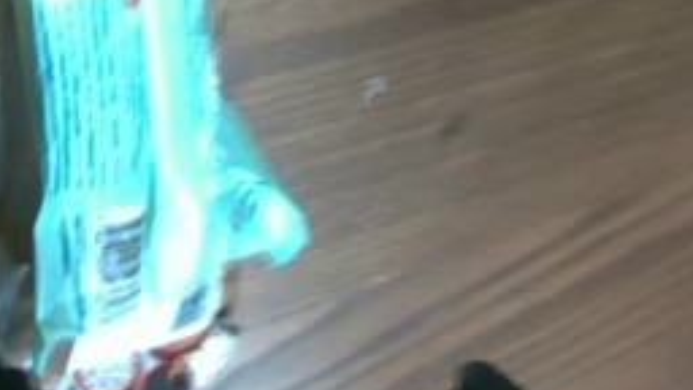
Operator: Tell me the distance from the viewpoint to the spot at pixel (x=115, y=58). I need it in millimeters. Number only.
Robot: 162
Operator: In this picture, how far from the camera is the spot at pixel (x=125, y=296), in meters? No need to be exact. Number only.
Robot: 0.19
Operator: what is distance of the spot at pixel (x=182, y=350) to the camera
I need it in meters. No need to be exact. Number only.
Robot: 0.25
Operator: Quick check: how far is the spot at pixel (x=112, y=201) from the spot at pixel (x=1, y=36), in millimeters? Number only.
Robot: 39
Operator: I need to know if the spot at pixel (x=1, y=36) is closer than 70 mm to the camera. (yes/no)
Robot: no
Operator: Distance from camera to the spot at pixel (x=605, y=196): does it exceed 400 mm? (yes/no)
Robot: no
